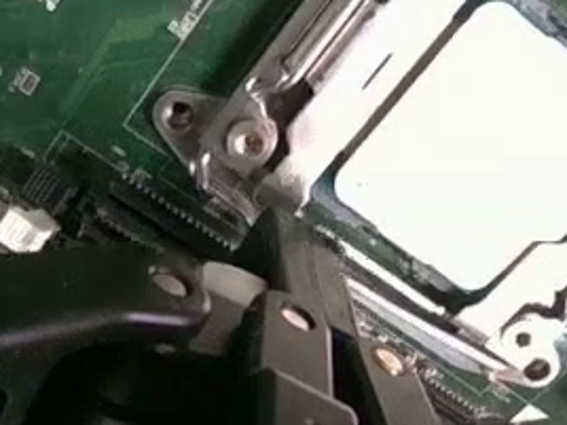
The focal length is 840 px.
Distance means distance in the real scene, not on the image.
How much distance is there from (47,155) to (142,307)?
6.8cm

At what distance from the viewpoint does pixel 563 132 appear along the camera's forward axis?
0.511 ft

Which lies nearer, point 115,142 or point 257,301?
point 257,301

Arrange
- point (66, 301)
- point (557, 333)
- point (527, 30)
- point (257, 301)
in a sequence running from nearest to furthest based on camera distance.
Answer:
point (66, 301) → point (257, 301) → point (527, 30) → point (557, 333)

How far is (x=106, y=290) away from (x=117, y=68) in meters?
0.064

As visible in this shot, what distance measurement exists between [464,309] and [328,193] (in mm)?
37

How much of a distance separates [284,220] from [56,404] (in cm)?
6.0

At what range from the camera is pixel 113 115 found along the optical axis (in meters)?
0.157

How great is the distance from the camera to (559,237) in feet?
0.541

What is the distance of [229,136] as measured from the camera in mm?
153

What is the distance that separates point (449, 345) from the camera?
17.9 centimetres

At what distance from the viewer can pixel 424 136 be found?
15.4 centimetres

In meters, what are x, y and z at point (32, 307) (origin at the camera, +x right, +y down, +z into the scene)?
(-0.028, 0.011, 0.091)

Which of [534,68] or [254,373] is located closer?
[254,373]

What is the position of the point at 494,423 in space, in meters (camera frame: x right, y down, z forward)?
(0.031, 0.031, 0.123)

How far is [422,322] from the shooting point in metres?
0.177

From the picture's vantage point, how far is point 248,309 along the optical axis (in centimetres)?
12.0

